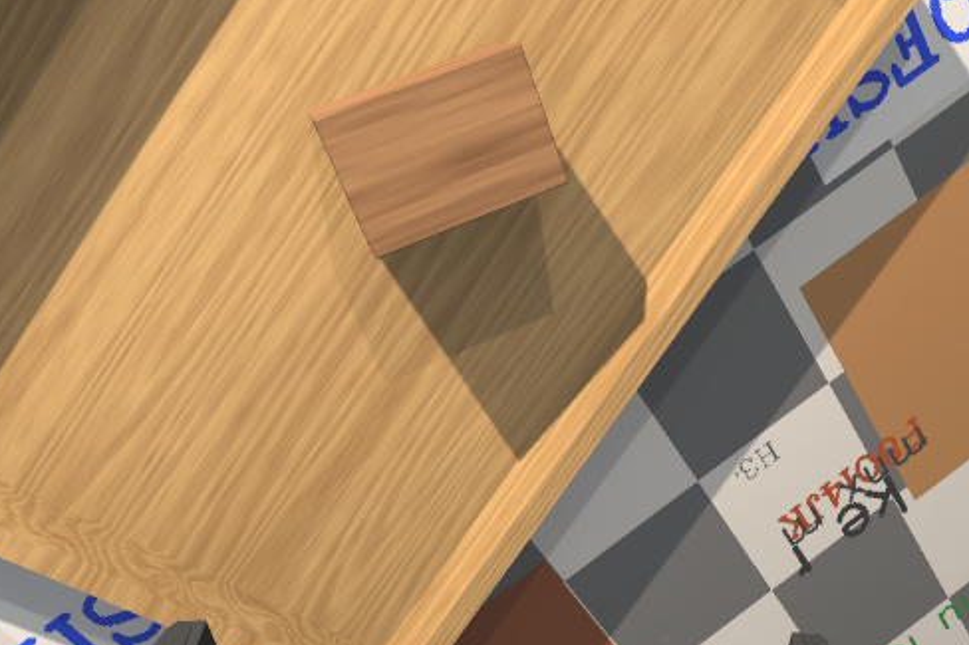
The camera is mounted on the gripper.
In which direction and by how much should the end effector translate sideways to align with the tray at pixel (211, 300) in mm? Answer in a sentence. Answer: The left/right gap between the gripper fingers and the tray at pixel (211, 300) measures 104 mm to the left.
Give the distance from the end effector fingertips to the block at pixel (441, 145). In mm, please. Answer in a sentence. Answer: The distance from the fingertips to the block at pixel (441, 145) is 174 mm.
Along the direction of approach, how far does the tray at pixel (211, 300) lie ahead of the tips in mm? Answer in a sentence. Answer: The approach-axis offset between the TCP and the tray at pixel (211, 300) is 170 mm.
